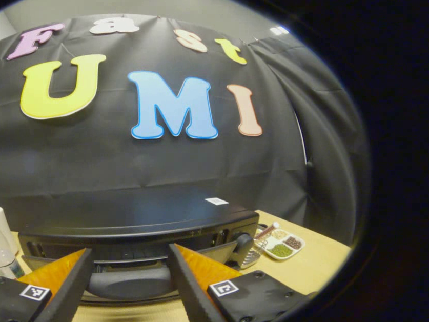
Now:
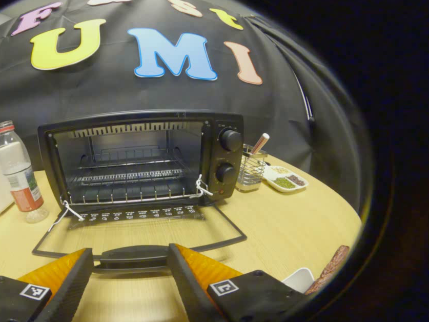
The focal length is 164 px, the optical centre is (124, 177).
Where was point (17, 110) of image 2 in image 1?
[2, 163]
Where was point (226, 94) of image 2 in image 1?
[225, 154]
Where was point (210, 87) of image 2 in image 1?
[209, 147]
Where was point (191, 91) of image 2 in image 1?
[190, 154]
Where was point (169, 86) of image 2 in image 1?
[168, 148]
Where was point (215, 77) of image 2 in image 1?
[215, 134]
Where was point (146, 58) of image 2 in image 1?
[145, 114]
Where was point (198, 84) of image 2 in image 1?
[198, 144]
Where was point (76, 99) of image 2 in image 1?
[65, 160]
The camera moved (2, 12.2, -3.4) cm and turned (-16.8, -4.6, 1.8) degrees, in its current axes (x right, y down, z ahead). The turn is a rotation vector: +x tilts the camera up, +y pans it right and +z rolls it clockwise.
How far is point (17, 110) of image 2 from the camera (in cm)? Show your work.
Same point in image 1: (2, 163)
Lens distortion: too large to triangulate
Depth by eye ~ 51.1 cm
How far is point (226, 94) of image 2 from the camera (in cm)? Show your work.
Same point in image 1: (225, 154)
Lens distortion: too large to triangulate
Depth by eye ~ 51.4 cm
